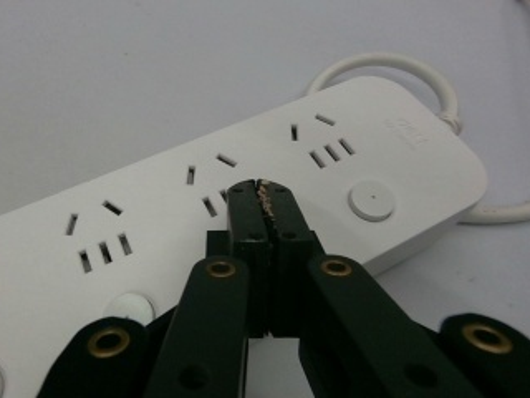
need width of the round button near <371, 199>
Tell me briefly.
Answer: Approximately 14 millimeters.
